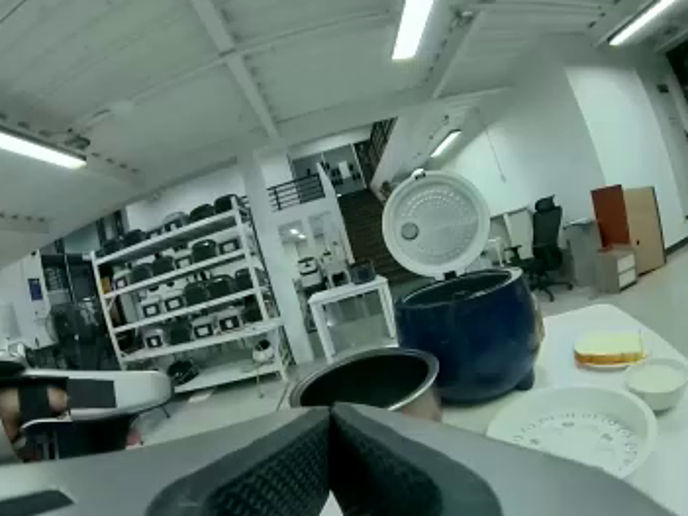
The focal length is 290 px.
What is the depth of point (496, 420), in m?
0.362
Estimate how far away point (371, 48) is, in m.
2.425
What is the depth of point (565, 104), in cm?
258.1
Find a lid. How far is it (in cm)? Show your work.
Location: (438, 222)
Opposite edges: (383, 224), (489, 224)
Size in the image = 489 - 383 = 106 px
Actual size: about 26.5 cm
Distance from the camera = focal length * actual size / size in the image = 290 * 26.5 / 106 = 72.5 cm
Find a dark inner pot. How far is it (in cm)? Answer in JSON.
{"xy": [385, 379], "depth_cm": 51.2}
